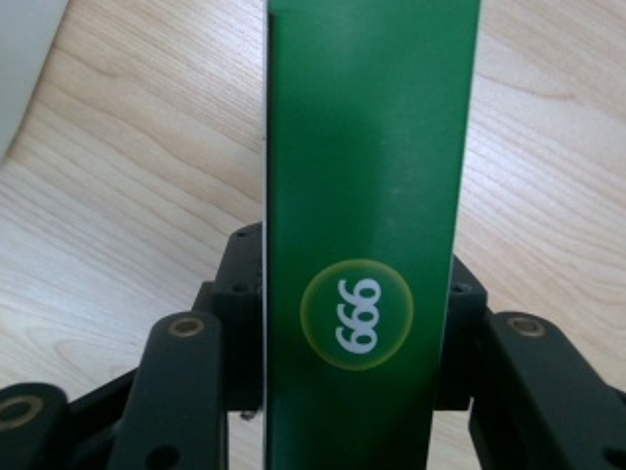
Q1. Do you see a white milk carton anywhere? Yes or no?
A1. no

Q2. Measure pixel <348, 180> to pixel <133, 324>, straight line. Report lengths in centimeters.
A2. A string stretched from pixel <348, 180> to pixel <133, 324> would measure 17.8 cm.

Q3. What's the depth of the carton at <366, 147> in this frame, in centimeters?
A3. The carton at <366, 147> appears at a camera distance of 6.3 cm.

